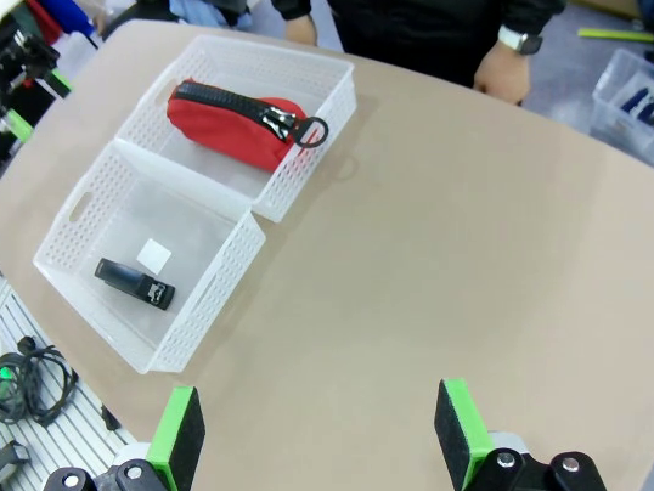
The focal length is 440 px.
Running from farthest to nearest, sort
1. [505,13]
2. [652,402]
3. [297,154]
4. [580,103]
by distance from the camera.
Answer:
[580,103] → [505,13] → [297,154] → [652,402]

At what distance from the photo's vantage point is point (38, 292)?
0.613 m

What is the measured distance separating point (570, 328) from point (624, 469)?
157 millimetres

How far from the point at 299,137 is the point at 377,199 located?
114mm

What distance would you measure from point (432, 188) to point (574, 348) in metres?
0.235

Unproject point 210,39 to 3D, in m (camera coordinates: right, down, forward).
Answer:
(-0.174, -0.316, 0.610)

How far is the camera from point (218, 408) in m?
0.458

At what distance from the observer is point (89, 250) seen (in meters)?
0.604

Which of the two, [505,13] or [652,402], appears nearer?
[652,402]

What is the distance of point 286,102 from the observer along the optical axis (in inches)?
19.68

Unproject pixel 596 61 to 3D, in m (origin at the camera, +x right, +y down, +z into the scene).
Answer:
(1.163, -0.807, 1.548)

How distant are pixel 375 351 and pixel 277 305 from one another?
122 mm

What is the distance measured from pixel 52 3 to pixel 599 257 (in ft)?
6.658

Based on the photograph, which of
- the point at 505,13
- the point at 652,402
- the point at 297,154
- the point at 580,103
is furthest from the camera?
the point at 580,103

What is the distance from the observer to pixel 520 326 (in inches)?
16.06

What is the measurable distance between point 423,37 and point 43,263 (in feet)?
2.154

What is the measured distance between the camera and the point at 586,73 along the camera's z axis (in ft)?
5.037

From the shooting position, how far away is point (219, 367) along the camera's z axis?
0.478m

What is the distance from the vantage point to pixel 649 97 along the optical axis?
1.308 metres

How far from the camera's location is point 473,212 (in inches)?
18.49

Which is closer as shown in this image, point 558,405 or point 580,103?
point 558,405

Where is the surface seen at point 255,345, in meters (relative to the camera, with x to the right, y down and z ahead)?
(-0.079, 0.111, 0.477)

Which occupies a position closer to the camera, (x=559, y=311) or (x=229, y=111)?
(x=559, y=311)
